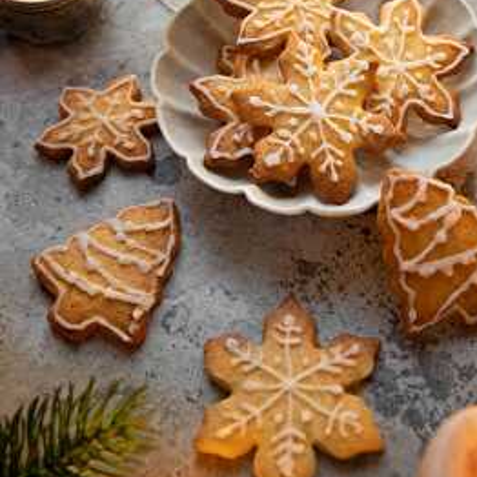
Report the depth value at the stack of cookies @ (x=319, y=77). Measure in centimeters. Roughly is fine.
Estimated at 63 centimeters.
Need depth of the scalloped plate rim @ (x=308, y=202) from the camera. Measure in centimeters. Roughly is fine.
The camera is 61 centimeters from the scalloped plate rim @ (x=308, y=202).
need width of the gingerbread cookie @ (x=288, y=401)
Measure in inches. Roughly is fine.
3 inches or so.
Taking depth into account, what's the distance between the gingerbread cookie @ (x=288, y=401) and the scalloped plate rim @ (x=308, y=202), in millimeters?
Straight line: 83 millimeters.
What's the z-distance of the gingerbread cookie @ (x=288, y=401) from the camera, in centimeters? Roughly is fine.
Approximately 57 centimeters.
